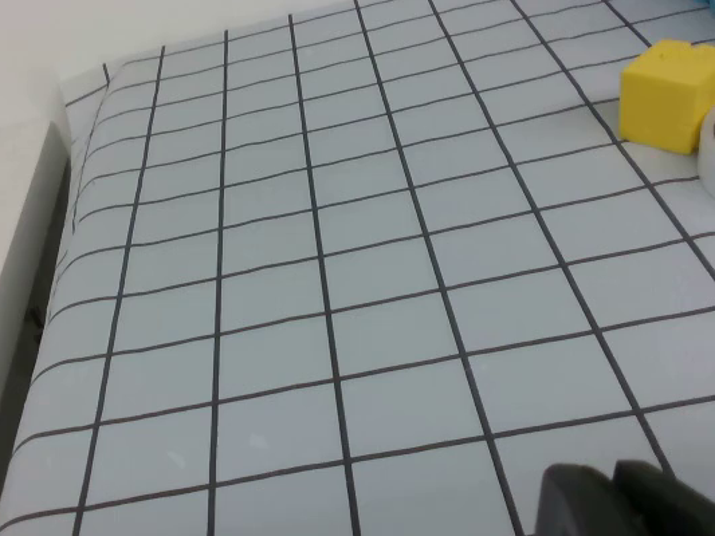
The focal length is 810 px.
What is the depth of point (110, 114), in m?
0.553
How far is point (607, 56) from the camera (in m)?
0.456
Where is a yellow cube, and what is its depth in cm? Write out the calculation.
Position in the image: (668, 95)
Endpoints: (666, 40), (666, 150)
Size in pixels = 150 − 40 = 110 px
Actual size ≈ 5.0 cm
Distance = focal length × actual size ÷ size in pixels = 810 × 5.0 ÷ 110 = 36.8 cm
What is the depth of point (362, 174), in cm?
42.2
